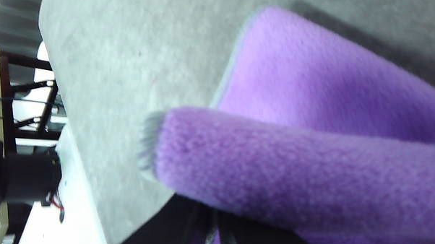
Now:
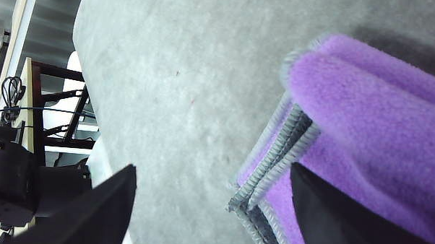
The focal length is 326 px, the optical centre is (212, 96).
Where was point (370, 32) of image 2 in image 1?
[305, 5]
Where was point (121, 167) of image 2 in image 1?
[88, 149]
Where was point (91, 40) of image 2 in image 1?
[56, 25]
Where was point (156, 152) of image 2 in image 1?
[121, 132]
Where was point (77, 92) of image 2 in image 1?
[48, 82]
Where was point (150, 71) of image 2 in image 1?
[114, 53]
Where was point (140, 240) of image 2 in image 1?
[107, 217]
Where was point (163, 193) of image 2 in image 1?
[128, 169]
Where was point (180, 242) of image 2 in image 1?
[144, 213]
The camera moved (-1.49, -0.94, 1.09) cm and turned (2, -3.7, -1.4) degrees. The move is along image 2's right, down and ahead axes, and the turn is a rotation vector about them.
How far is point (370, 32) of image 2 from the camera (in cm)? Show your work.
Match in image 1: (305, 5)
Lens distortion: small
Corrected for the turn = (305, 5) rotated by (-2, 3.7, 1.4) degrees = (329, 18)
Disparity in x = 329 − 370 = -41 px
Pixels from centre = 329 − 212 = 117 px
Depth = (focal length × move right − pixels from centre × move ahead) ÷ disparity = (326 × (-1.49) − 117 × 1.09) ÷ (-41) = (-485.74 − 127.53) ÷ (-41) = -613.27 ÷ (-41) = 15.0 cm
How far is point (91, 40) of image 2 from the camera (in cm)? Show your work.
Match in image 1: (56, 25)
Lens distortion: small
Corrected for the turn = (56, 25) rotated by (-2, 3.7, 1.4) degrees = (84, 35)
Disparity in x = 84 − 91 = -7 px, too small to triangulate
Depth by eye ≈ 55.7 cm
